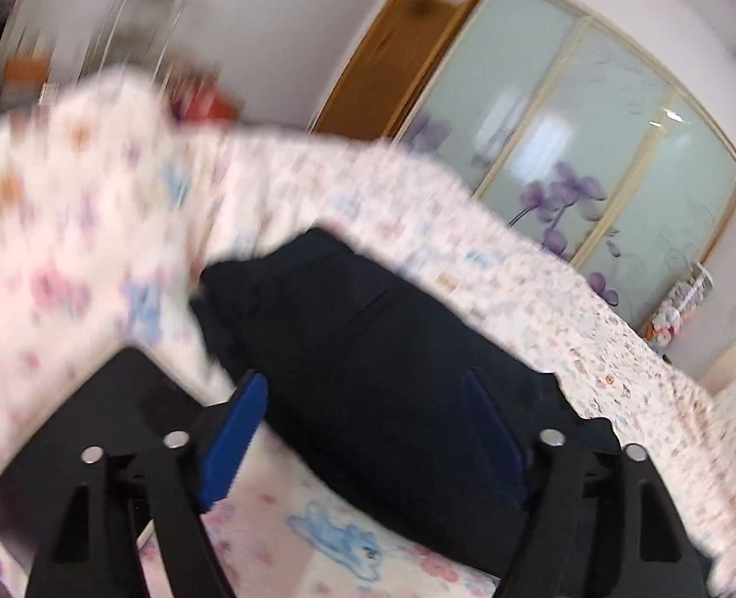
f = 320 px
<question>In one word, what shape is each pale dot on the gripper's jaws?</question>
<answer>round</answer>
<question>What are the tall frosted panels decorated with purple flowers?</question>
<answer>sliding doors</answer>
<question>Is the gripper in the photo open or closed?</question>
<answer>open</answer>
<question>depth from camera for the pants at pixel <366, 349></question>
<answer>Roughly 22.0 centimeters.</answer>
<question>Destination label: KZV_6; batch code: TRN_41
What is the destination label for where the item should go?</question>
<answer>KZV_6</answer>
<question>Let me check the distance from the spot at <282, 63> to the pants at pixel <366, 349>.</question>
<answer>Close to 268.0 centimeters.</answer>
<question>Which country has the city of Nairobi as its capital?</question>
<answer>Kenya</answer>
